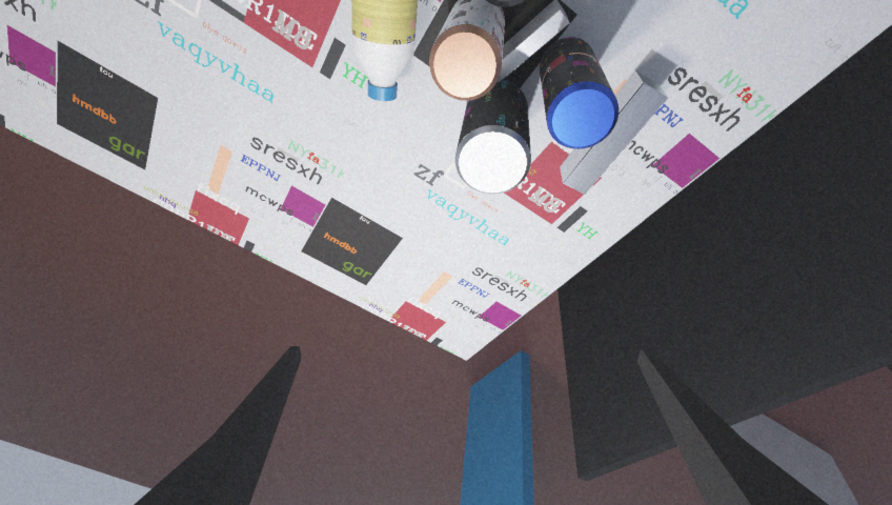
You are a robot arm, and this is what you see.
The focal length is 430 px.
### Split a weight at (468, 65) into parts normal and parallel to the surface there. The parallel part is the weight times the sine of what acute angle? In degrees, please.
Approximately 0°.

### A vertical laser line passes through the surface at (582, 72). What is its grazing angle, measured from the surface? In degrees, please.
Approximately 0°.

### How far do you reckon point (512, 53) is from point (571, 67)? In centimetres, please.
Approximately 6.7 centimeters.

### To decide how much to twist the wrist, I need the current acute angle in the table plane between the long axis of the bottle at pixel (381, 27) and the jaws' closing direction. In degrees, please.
Approximately 84°.

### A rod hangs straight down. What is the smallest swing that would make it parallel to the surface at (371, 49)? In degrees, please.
Approximately 81°.

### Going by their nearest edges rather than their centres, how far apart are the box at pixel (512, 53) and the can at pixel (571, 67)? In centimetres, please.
Approximately 1.4 centimeters.

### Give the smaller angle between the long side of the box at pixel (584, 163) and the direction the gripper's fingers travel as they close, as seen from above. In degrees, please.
Approximately 65°.

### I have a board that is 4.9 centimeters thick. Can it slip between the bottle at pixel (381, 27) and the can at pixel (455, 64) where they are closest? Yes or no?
No.

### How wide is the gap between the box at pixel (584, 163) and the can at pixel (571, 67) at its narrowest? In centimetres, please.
Approximately 3.4 centimeters.

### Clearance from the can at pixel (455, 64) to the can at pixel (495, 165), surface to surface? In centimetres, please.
Approximately 2.8 centimeters.

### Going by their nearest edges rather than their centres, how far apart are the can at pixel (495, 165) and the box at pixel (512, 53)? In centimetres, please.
Approximately 1.0 centimeters.

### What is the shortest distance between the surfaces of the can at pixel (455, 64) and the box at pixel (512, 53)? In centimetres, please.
Approximately 0.5 centimeters.

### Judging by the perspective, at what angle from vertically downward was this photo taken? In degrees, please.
Approximately 41°.

